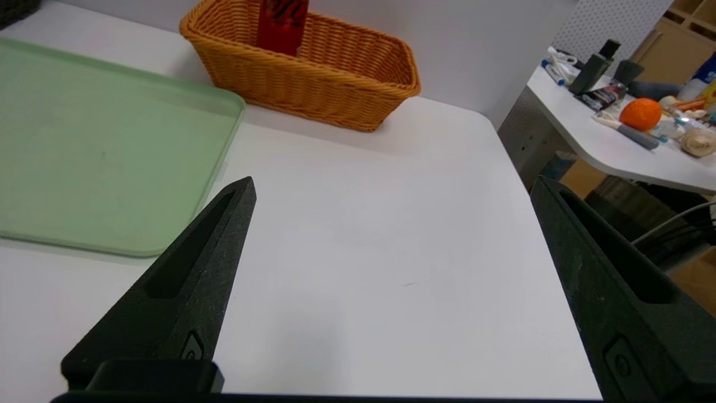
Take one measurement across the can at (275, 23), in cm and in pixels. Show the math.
Real size ≈ 5.5 cm
Opposite edges: (258, 20), (304, 28)
Size in the image = √((304 - 258)² + (28 - 20)²) = 47 px
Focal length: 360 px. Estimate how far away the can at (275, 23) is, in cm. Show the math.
Depth = focal length · real size / size in the image = 360 · 5.5 / 47 = 42.1 cm
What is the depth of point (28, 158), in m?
0.321
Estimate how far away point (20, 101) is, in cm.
36.8
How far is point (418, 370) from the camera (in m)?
0.280
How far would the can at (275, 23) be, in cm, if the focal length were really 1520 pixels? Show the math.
Depth = focal length · real size / size in the image = 1520 · 5.5 / 47 = 177.9 cm
